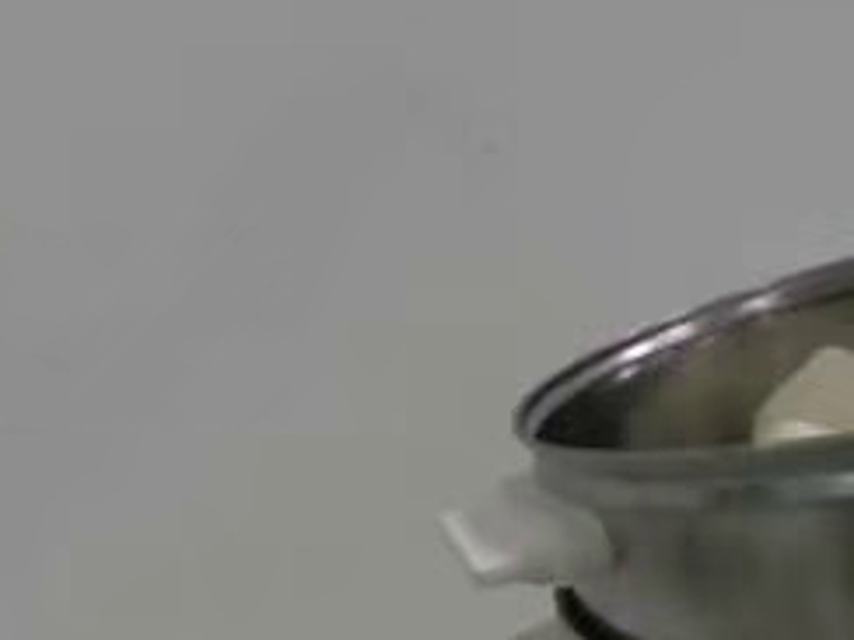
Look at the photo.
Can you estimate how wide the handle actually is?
about 43 mm
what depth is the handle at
about 387 mm
